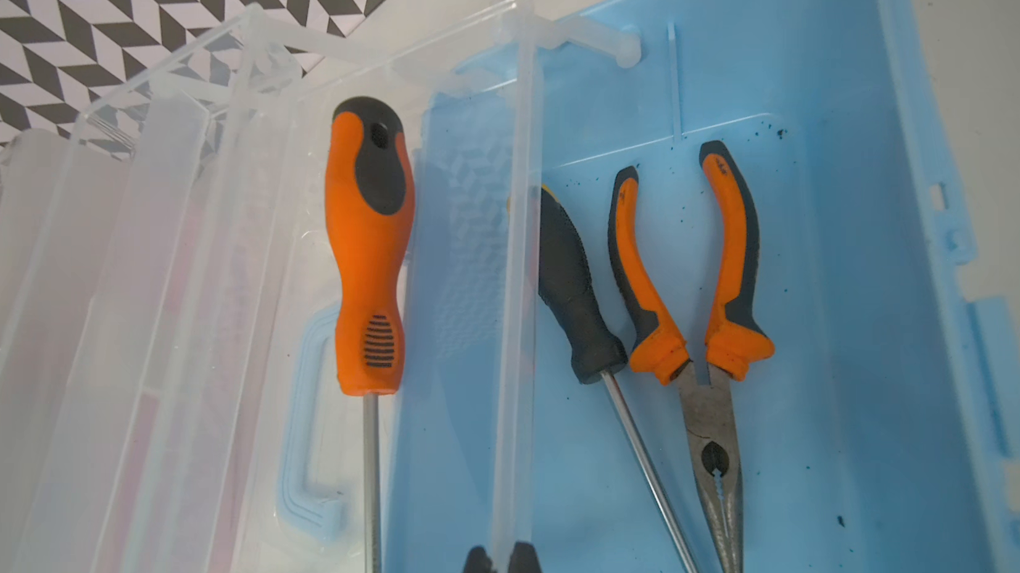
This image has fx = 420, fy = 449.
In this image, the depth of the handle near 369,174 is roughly 14 centimeters.
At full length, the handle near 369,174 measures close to 9 centimeters.
